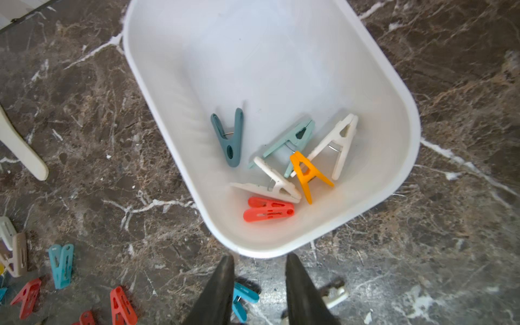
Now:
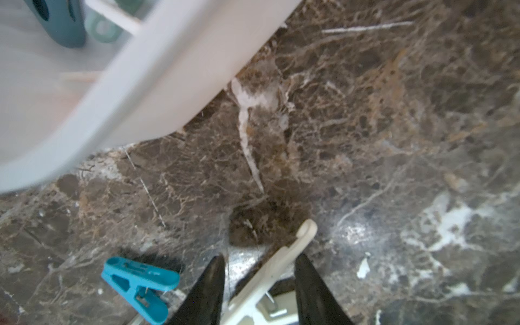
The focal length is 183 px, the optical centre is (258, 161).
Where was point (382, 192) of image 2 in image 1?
[383, 276]
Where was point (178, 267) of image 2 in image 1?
[258, 290]
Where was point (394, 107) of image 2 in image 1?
[392, 233]
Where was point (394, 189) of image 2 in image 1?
[389, 276]
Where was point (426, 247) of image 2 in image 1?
[406, 315]
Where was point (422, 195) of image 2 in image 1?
[405, 283]
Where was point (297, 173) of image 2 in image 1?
[336, 254]
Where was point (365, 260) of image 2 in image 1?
[369, 313]
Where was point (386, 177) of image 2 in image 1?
[385, 268]
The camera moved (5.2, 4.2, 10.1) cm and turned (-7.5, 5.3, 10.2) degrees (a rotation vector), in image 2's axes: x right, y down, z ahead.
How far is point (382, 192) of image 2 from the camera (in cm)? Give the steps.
In image 1: (383, 276)
Lens distortion: small, but non-square pixels can throw off triangulation
Estimated depth ≈ 9.4 cm
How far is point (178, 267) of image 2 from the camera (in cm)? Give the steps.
In image 1: (258, 290)
Lens distortion: small, but non-square pixels can throw off triangulation
Estimated depth ≈ 11.5 cm
